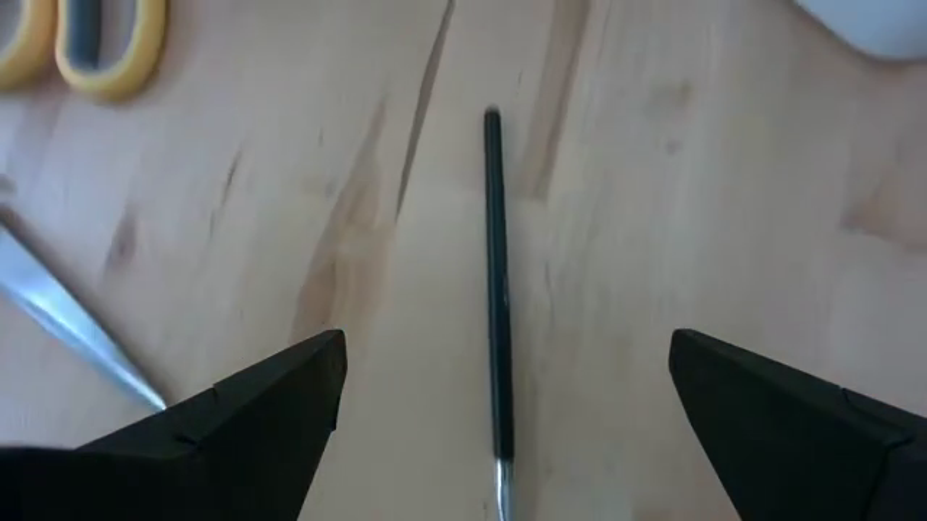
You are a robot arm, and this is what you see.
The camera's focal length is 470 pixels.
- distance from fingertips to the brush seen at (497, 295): 1.5 in
